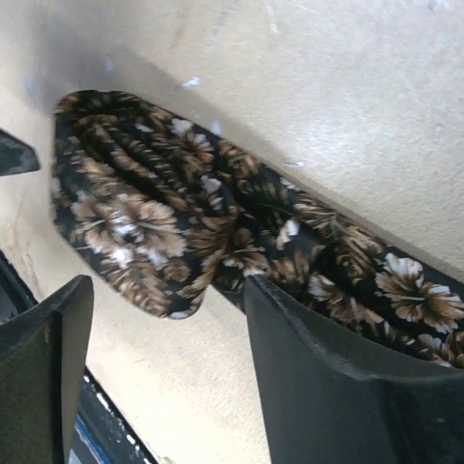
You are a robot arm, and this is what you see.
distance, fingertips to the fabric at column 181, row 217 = 26 mm.
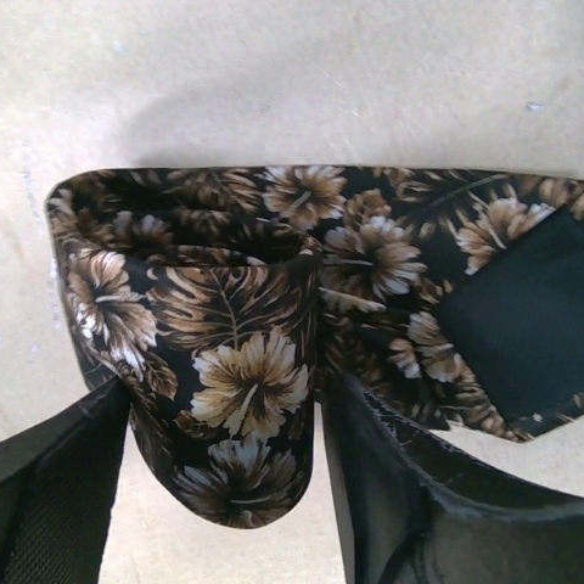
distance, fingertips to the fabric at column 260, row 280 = 46 mm.
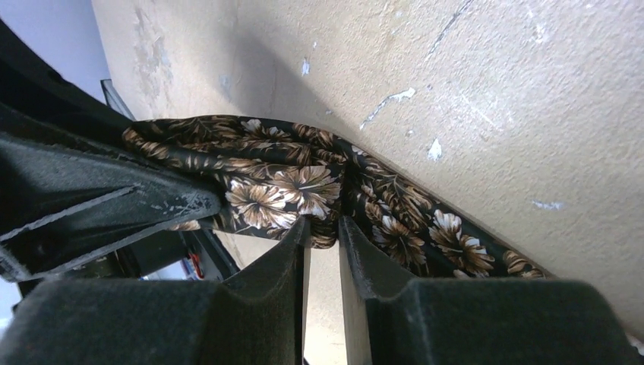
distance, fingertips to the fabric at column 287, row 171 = 31 mm.
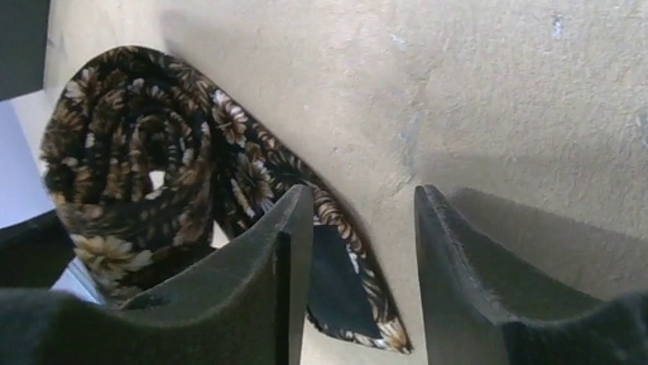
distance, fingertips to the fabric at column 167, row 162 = 116 mm.
